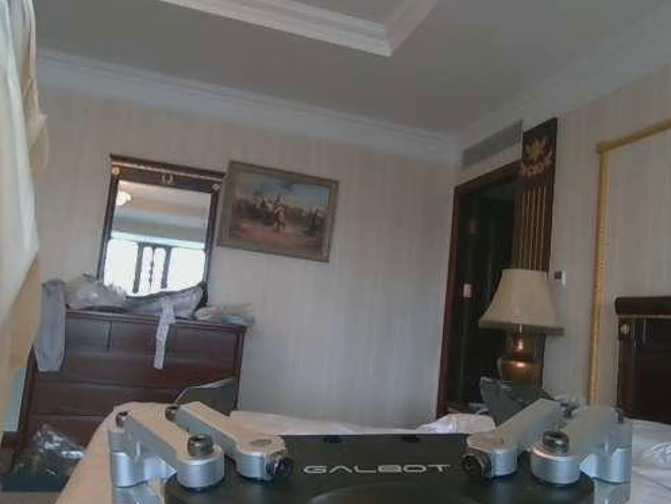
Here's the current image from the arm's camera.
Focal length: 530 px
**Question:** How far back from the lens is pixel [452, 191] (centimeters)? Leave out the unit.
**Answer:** 425.9

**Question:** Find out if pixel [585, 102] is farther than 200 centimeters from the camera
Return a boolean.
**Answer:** true

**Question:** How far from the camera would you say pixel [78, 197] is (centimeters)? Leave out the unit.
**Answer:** 346.7

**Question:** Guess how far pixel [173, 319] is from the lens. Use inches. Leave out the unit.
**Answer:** 121.0

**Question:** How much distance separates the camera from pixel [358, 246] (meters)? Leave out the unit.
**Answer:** 3.999

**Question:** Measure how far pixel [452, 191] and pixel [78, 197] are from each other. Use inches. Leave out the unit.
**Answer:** 107.7

